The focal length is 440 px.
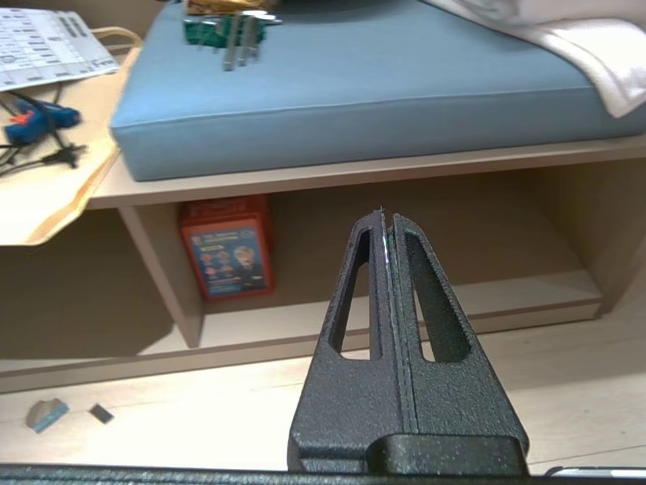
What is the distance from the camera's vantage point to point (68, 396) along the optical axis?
2.692 feet

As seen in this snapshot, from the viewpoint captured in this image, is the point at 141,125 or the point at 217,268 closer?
the point at 141,125

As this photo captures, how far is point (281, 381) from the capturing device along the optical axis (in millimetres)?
816

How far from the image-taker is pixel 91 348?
809 millimetres

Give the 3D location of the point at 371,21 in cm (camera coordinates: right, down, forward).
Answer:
(7.4, -33.1, 65.3)

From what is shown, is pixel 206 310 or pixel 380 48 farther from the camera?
pixel 206 310

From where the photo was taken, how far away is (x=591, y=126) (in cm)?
56.4

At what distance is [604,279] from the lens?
807mm

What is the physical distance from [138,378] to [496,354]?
0.686m

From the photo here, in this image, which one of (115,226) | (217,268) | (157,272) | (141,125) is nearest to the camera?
(141,125)

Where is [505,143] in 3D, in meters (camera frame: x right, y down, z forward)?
(0.246, -0.134, 0.572)

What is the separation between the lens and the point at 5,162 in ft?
1.961

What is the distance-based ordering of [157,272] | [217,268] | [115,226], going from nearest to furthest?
1. [157,272]
2. [217,268]
3. [115,226]

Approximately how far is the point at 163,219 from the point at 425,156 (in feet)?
1.308

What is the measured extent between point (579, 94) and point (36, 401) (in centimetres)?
101.5

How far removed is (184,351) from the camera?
0.795 meters

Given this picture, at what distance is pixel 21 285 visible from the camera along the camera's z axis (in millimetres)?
913

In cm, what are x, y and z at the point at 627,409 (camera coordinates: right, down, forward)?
(55.1, 30.1, 74.7)

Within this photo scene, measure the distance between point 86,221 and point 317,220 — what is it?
533mm

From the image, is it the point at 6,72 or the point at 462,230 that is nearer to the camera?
the point at 6,72

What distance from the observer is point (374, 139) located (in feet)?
1.811

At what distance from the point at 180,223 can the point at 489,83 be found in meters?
0.519

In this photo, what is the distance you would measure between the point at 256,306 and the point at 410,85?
1.646 ft
